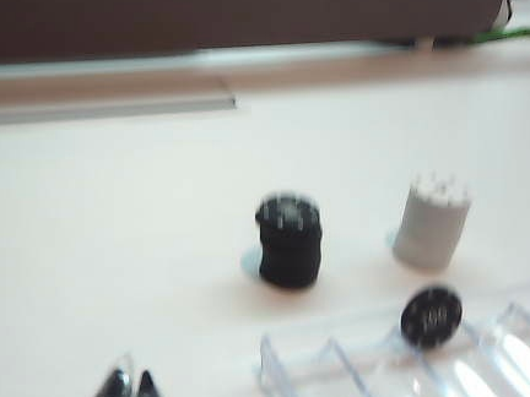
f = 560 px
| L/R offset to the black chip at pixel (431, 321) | 14.6 centimetres to the right. |
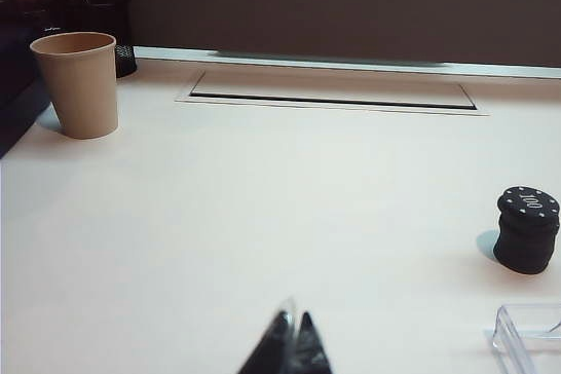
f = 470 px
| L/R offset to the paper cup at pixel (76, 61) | 23.6 centimetres to the left. |
